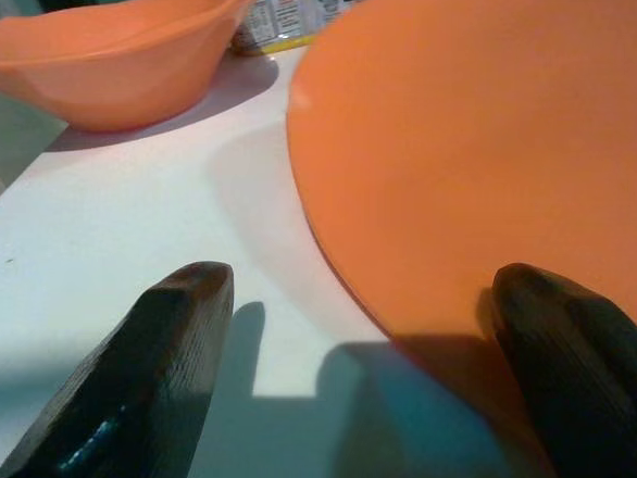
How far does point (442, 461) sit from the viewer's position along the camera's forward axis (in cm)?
8.8

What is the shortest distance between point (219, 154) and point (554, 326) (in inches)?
7.31

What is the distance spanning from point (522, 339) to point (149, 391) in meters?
0.07

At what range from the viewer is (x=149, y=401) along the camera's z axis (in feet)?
0.20

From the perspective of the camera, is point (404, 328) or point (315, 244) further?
point (315, 244)

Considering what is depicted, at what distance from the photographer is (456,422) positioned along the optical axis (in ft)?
0.30

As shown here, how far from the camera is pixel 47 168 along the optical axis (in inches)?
9.97

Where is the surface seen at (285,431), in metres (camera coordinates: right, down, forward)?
(-0.007, 0.044, 0.100)

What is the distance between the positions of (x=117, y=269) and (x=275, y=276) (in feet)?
0.20

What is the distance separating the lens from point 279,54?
0.37m

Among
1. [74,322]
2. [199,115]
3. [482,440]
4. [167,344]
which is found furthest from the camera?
[199,115]

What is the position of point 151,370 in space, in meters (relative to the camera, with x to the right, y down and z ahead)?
(-0.024, 0.019, 0.063)

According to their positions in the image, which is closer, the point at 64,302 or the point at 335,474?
the point at 335,474

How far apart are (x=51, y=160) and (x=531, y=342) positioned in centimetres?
27.6

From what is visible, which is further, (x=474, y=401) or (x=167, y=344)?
(x=474, y=401)

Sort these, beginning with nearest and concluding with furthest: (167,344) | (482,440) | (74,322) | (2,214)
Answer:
(167,344)
(482,440)
(74,322)
(2,214)

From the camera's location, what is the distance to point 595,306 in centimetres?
7.1

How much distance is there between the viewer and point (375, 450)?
0.304 feet

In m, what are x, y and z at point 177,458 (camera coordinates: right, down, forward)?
(-0.023, 0.036, 0.071)

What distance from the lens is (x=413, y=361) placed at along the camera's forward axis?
0.348ft

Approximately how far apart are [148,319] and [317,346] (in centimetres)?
5.4

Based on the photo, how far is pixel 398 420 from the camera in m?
0.10
